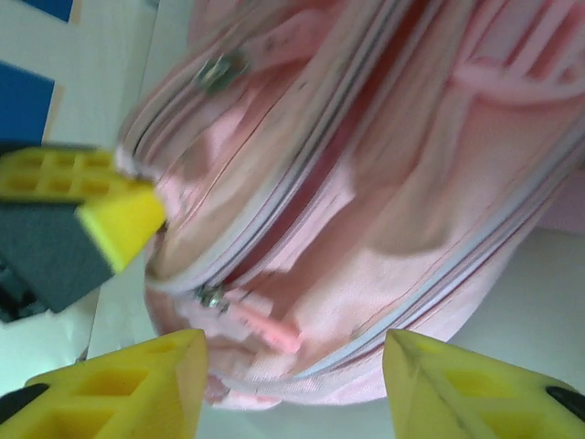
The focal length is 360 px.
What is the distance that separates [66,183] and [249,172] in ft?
0.245

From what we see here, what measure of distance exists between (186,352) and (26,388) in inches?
1.14

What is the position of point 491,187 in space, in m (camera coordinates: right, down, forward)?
(0.063, -0.010, 0.112)

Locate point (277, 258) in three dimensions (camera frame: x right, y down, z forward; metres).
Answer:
(-0.005, 0.015, 0.134)

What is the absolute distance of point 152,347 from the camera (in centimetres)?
7.9

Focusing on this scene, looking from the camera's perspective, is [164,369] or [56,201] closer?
[164,369]

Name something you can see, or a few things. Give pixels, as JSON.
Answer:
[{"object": "bag", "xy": [393, 183]}]

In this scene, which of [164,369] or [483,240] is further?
[483,240]

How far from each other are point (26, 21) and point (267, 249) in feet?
2.365

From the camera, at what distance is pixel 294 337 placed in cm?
13.9

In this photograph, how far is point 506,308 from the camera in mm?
162

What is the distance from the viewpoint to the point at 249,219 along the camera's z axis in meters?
0.118

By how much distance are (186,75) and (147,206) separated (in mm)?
53

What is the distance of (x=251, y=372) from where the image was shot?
14.7 centimetres

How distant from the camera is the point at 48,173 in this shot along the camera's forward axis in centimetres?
14.0

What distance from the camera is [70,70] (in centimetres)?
64.0

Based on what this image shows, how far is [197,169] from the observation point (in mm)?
131
